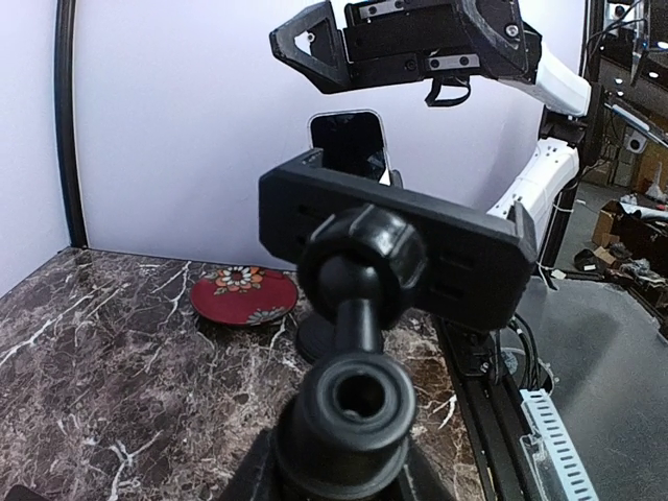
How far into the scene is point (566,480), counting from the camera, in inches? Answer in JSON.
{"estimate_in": 9.9}
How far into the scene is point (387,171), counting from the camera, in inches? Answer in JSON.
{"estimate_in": 13.2}
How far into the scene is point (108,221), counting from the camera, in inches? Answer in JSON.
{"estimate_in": 26.5}
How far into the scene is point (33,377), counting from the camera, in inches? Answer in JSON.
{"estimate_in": 12.3}
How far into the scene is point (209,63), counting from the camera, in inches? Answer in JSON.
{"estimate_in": 21.3}
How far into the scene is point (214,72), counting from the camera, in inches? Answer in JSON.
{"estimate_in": 21.5}
